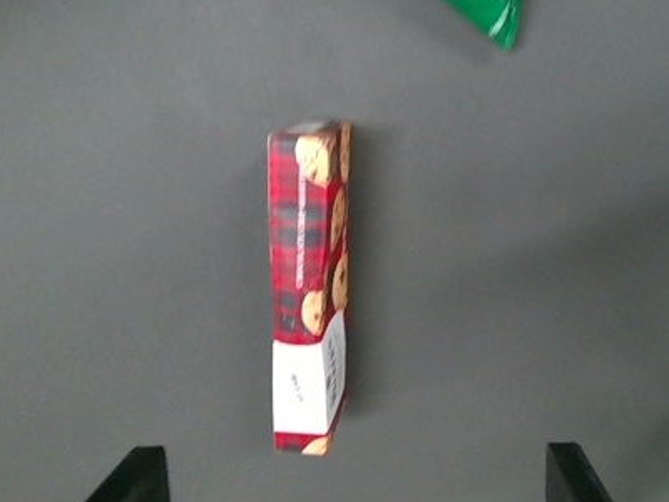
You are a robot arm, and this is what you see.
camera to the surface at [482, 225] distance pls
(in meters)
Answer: 0.508 meters.
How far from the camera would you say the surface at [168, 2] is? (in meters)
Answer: 0.494 meters.
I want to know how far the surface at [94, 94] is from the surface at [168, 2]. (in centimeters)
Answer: 9.3 centimeters.
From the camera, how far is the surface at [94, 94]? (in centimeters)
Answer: 52.2 centimeters.
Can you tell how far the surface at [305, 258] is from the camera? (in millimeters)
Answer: 441 millimeters.
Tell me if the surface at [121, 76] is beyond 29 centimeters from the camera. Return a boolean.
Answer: True
